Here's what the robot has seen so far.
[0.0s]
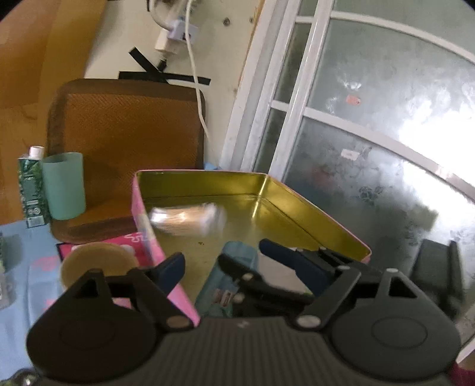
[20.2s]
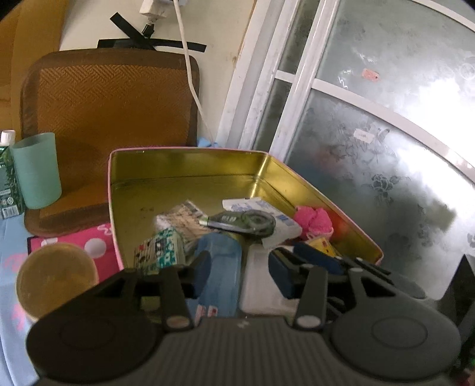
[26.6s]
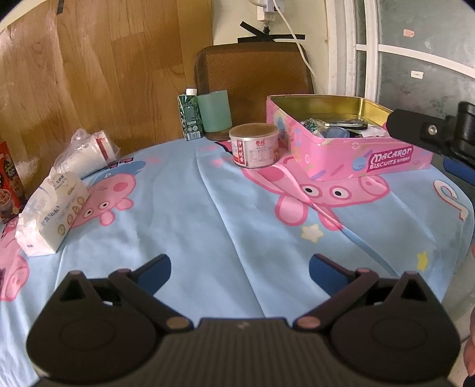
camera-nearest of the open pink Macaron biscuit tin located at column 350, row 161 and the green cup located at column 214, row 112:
the open pink Macaron biscuit tin
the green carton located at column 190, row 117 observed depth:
49.9 centimeters
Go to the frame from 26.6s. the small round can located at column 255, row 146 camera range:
33.4 centimeters
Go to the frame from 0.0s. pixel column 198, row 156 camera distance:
53.2 centimeters
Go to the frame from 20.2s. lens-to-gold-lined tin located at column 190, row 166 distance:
36.8 centimeters
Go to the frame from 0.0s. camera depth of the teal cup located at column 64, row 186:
26.7 centimeters
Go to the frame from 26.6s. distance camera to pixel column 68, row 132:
43.5 centimeters
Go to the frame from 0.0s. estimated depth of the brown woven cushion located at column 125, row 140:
37.4 centimeters
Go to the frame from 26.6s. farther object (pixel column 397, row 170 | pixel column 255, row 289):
pixel column 397, row 170
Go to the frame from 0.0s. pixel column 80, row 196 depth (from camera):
29.8 centimeters
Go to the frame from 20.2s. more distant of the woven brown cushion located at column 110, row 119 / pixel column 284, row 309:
the woven brown cushion located at column 110, row 119
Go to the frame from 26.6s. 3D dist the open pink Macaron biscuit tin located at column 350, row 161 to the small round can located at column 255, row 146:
14.7 centimeters
